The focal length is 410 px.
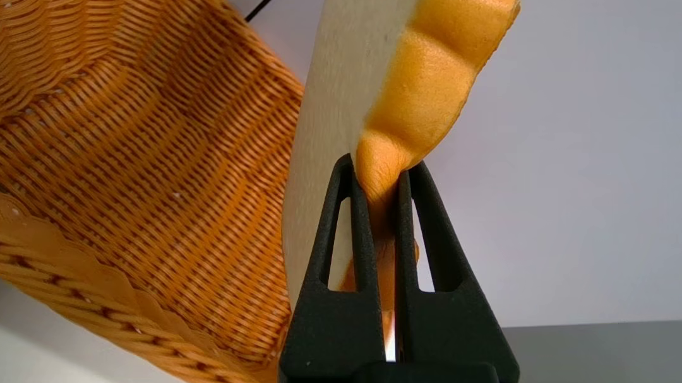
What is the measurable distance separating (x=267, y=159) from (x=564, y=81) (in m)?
0.215

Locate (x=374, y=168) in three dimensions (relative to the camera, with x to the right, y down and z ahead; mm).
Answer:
(8, -6, 100)

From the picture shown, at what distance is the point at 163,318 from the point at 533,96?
262 millimetres

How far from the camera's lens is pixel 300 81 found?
0.296m

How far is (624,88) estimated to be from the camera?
23.6cm

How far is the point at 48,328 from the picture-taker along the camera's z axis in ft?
0.742

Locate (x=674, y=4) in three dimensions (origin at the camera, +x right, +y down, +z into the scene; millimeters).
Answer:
(165, -93, 199)

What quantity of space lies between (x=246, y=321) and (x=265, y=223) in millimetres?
77

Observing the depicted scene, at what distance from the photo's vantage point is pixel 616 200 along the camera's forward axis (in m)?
0.294

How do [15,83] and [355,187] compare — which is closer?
[355,187]

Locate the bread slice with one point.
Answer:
(341, 77)

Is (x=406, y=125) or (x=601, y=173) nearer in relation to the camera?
(x=406, y=125)

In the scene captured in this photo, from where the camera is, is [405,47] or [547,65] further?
[547,65]

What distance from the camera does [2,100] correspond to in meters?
0.219

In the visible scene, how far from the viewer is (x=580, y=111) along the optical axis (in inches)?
10.04

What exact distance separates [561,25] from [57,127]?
0.301 m

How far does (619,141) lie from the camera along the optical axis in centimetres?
26.1

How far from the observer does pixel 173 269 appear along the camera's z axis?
0.273 m
